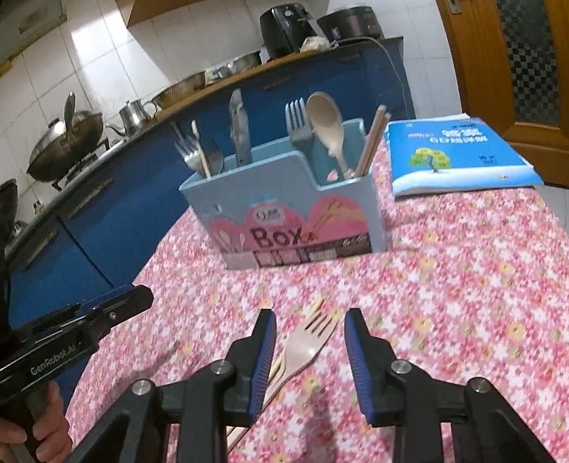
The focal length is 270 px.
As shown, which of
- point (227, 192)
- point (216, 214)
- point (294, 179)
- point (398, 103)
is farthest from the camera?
point (398, 103)

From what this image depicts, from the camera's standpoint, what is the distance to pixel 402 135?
41.8 cm

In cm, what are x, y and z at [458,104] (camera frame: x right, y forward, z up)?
(90.9, 111.4, 70.3)

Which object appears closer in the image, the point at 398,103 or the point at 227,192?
the point at 227,192

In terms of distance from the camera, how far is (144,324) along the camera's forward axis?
29.4 centimetres

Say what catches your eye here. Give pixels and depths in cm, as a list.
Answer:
- blue booklet [458, 157]: 30.4 cm
- blue holder [295, 202]: 23.2 cm
- floral tablecloth [462, 294]: 16.7 cm
- pale fork [308, 345]: 19.2 cm

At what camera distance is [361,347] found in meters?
0.087

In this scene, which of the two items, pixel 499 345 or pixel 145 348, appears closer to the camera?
pixel 499 345

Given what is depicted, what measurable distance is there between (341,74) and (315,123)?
901mm

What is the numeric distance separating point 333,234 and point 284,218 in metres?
0.047

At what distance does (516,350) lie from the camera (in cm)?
11.3

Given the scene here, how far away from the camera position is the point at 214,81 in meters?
1.008

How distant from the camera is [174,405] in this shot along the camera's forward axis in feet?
0.208

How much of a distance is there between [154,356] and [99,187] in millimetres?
492

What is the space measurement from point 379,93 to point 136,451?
135.8 centimetres

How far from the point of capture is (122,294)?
0.547 feet

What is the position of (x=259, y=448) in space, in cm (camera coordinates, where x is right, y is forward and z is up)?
(-2.0, 13.8, -14.4)

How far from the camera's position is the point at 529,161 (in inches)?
34.79
